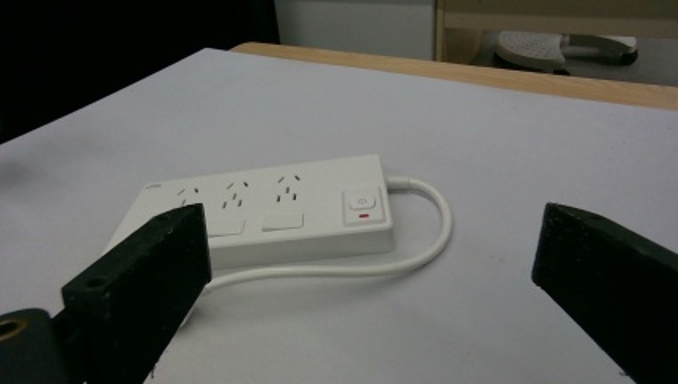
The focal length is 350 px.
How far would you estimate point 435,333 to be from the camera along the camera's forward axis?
0.649ft

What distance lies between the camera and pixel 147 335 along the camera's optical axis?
0.068 meters

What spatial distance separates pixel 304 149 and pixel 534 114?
23.6 cm

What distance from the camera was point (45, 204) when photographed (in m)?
0.353

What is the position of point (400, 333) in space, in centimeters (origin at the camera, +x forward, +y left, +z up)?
(20.1, -3.6, -8.2)

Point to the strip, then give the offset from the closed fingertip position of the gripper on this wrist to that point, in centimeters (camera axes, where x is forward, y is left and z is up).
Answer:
[264,208], offset (15.0, 6.5, -0.6)

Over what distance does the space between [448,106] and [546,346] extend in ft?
0.880

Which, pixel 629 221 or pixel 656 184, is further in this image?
pixel 656 184

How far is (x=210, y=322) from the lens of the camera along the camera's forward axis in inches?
8.83

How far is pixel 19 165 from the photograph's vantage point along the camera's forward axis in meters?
0.424

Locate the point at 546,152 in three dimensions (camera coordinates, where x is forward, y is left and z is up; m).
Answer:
(0.303, -0.182, 0.034)

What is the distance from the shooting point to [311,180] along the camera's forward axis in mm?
281

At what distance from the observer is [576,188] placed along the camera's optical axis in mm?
267

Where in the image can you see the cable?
(445, 224)

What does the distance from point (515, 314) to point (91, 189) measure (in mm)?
401

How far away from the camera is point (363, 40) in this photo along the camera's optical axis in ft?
5.003

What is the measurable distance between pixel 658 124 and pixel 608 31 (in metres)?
1.134

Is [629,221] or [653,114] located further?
[653,114]

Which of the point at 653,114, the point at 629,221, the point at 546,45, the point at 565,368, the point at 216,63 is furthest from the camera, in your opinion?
the point at 546,45
